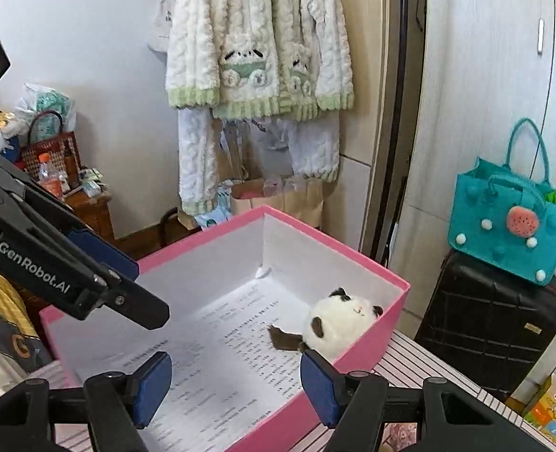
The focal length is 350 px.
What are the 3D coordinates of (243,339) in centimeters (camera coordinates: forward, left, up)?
(38.8, 3.8, -12.7)

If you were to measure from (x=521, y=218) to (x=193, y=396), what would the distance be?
728 mm

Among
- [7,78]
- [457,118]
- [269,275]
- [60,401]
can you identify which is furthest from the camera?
[7,78]

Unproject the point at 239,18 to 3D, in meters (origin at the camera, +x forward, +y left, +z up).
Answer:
(0.815, 0.083, 0.544)

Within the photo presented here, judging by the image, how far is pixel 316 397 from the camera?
0.376 ft

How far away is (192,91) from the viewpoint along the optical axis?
820 mm

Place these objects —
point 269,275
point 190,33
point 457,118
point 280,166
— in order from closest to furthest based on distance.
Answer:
point 269,275
point 190,33
point 457,118
point 280,166

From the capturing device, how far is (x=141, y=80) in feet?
4.341

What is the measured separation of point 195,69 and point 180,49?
6.9 centimetres

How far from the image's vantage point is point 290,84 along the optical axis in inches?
38.34

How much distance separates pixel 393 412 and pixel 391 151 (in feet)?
2.570

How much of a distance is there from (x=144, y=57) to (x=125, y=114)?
0.839ft

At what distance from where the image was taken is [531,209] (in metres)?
0.639

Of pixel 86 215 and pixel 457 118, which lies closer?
pixel 457 118

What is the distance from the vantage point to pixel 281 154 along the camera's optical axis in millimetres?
1476

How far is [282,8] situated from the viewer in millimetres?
872

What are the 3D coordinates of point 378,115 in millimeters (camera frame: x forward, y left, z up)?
(1122, -337, 372)

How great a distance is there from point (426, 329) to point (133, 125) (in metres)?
1.321

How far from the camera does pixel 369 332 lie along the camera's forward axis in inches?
10.85

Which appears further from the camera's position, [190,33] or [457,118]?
[457,118]

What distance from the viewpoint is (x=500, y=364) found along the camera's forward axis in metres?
0.747

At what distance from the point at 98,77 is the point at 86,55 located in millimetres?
110

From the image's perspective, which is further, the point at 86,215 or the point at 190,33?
the point at 86,215
